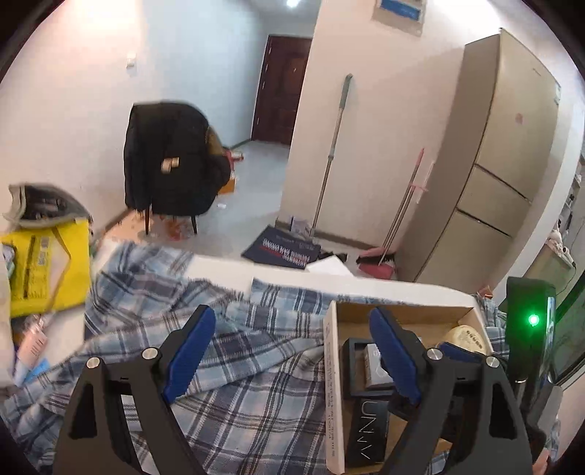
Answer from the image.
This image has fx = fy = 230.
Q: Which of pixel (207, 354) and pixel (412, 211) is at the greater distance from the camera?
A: pixel (412, 211)
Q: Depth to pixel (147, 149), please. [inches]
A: 36.8 in
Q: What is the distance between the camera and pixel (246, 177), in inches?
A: 98.3 in
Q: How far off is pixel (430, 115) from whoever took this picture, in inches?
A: 40.7 in
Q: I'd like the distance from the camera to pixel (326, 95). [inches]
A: 44.5 in
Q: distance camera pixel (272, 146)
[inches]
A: 150.8 in
